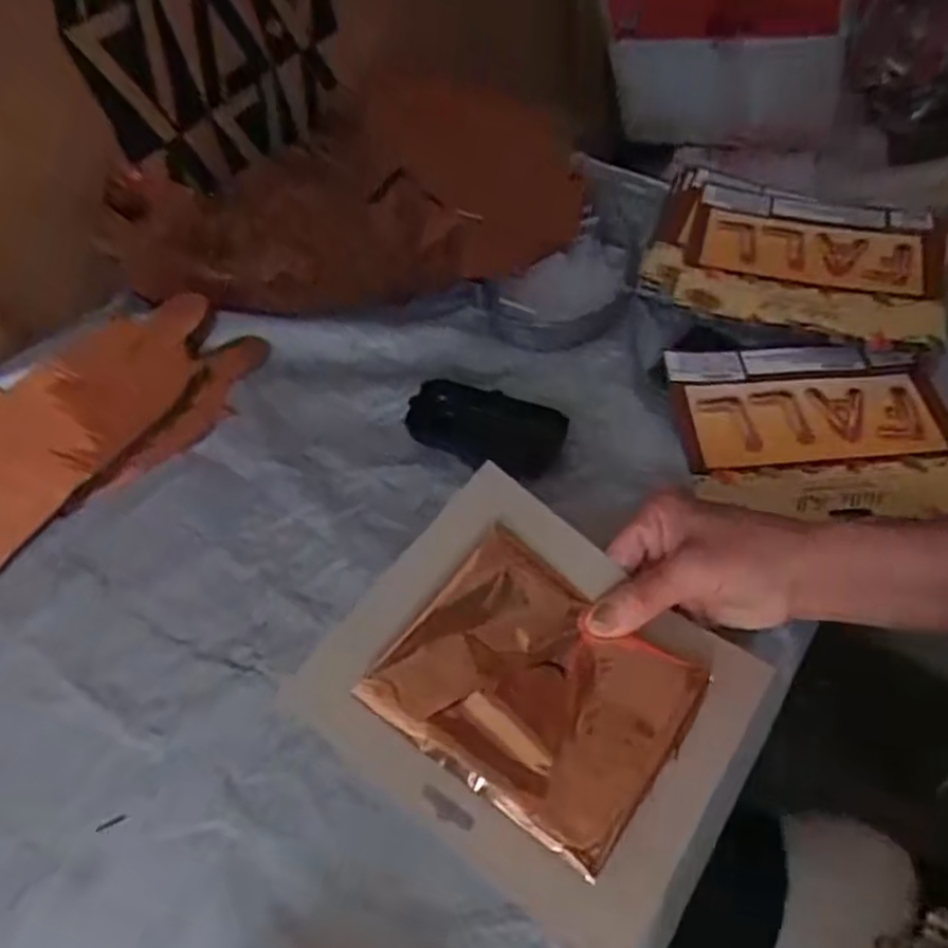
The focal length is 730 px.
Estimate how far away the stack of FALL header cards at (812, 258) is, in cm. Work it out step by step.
Endpoints: (644, 252), (947, 313)
Real size ≈ 25.3 cm
Size in the image = √((947 - 644)² + (313 - 252)²) = 309 px
Distance = focal length · real size / size in the image = 730 · 25.3 / 309 = 59.8 cm
